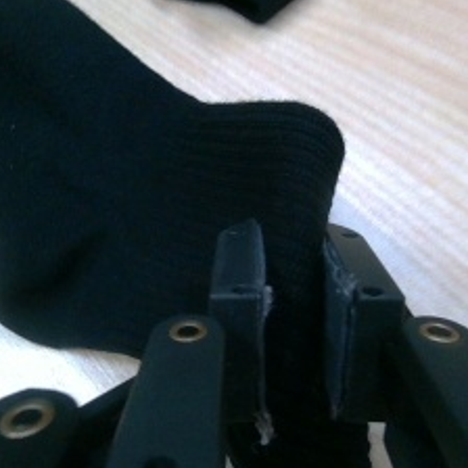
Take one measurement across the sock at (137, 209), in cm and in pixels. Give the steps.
True size ≈ 8.1 cm
Edge pixels: (49, 344), (207, 105)
Size in pixels = √((207 − 49)² + (344 − 105)²) = 287 px
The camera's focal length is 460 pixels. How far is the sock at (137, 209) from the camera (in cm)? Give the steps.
Distance from the camera = focal length × true size ÷ size in pixels = 460 × 8.1 ÷ 287 = 13.0 cm
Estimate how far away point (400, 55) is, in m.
0.18
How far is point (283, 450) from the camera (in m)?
0.09
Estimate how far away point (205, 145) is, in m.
0.12
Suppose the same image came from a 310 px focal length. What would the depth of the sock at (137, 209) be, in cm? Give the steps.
Distance from the camera = focal length × true size ÷ size in pixels = 310 × 8.1 ÷ 287 = 8.7 cm
